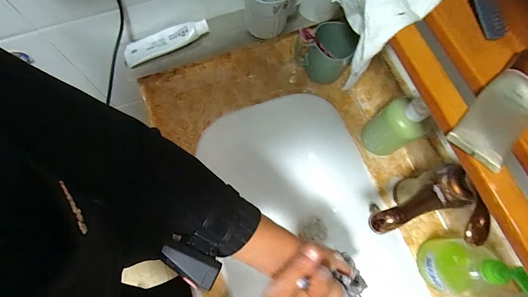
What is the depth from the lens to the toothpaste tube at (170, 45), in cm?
56.1
